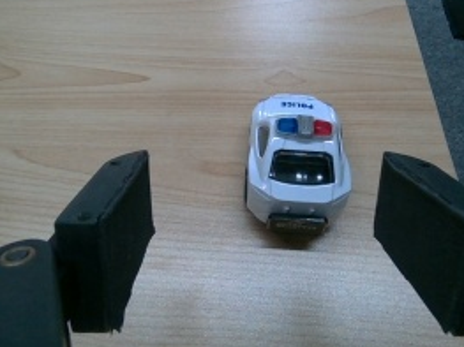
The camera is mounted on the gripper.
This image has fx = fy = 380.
What width must the gripper clear to close on the police car at column 297, row 164? Roughly is fine. Say it as you would aloud.
Answer:
Four centimetres
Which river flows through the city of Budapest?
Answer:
The Danube flows through Budapest.
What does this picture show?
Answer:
A white toy police car with a red and blue light bar sits on a light wood-grain surface between two black gripper fingers.
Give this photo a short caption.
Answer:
Toy police car between gripper fingers
